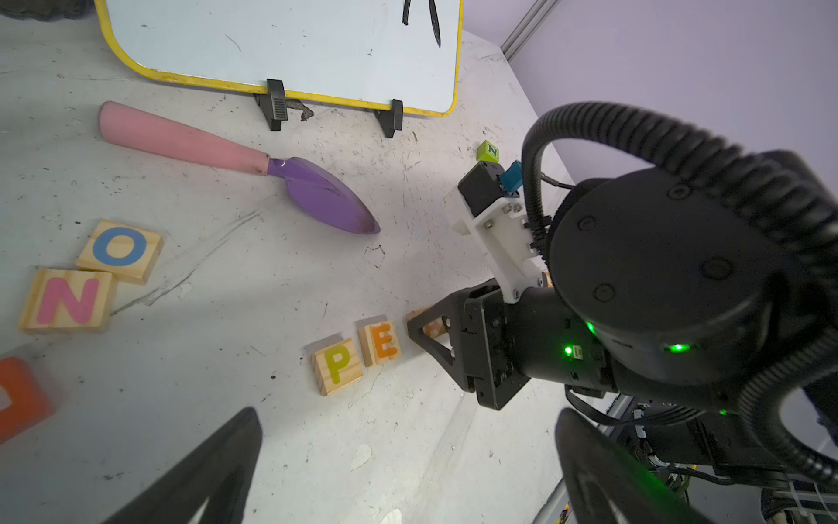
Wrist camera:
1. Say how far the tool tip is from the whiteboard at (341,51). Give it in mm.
Approximately 326 mm.
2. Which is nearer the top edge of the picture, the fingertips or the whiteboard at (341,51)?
The whiteboard at (341,51).
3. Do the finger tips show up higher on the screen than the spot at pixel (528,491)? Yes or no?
Yes.
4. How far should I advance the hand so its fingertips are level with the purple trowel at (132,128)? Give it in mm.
Approximately 151 mm.
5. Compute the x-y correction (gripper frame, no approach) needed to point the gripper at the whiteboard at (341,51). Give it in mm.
Left by 71 mm, up by 129 mm.
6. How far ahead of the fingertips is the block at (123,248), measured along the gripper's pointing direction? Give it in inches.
Approximately 3.8 in.
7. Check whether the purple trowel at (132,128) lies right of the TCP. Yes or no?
No.
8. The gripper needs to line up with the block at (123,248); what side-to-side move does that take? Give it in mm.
Left by 173 mm.
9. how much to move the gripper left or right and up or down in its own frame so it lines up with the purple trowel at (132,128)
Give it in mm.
Left by 188 mm, up by 72 mm.
